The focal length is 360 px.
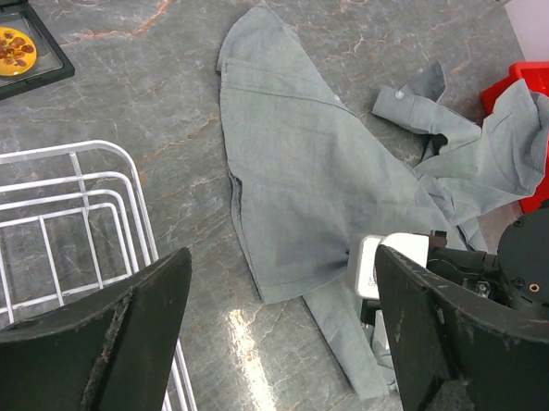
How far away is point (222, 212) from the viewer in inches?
14.62

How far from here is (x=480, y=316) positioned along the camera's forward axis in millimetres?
77

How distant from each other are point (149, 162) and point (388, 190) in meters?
0.279

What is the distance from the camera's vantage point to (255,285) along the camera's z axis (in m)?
0.369

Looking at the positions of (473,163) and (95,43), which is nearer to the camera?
(95,43)

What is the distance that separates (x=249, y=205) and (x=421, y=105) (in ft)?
0.913

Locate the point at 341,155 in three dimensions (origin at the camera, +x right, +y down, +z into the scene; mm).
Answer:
(81, -61, 440)

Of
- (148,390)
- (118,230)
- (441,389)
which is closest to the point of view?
(441,389)

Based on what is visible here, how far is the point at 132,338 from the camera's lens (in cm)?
9.4

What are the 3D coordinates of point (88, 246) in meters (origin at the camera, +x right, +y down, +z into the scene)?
(-0.157, 0.035, 0.310)

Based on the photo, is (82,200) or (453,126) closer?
(82,200)

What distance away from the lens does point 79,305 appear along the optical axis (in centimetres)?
8.9

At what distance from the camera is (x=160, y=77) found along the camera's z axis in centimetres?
37.5

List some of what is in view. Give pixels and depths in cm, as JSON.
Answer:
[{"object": "brooch", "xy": [9, 48], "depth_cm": 30.3}, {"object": "shirt", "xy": [308, 189], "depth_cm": 42.4}, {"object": "small case", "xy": [35, 80], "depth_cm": 31.5}]

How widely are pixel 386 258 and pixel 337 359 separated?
298 millimetres

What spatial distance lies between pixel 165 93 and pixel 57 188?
137mm

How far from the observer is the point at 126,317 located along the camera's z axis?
0.091 m

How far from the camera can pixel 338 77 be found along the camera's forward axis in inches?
19.35
